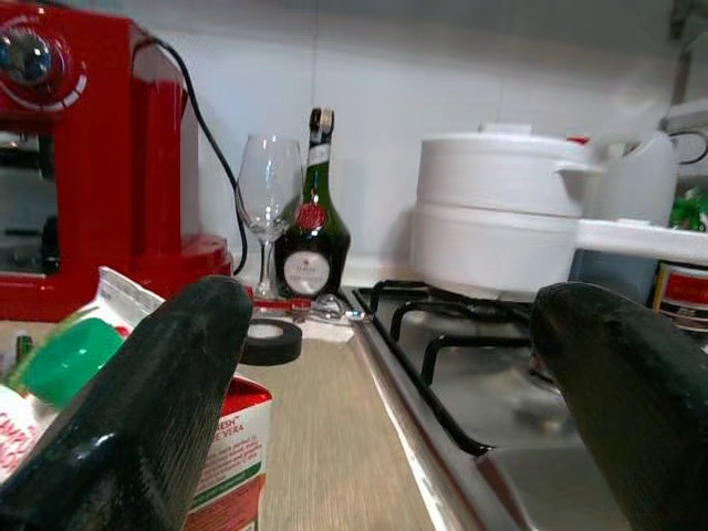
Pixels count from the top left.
deeper object, the spot at (x=97, y=304) vs the dark bottle @ (x=308, y=227) = dark bottle @ (x=308, y=227)
deeper object, the spot at (x=569, y=187) vs the spot at (x=293, y=190) = spot at (x=293, y=190)
deeper object, the spot at (x=545, y=505) vs the spot at (x=143, y=235) = spot at (x=143, y=235)
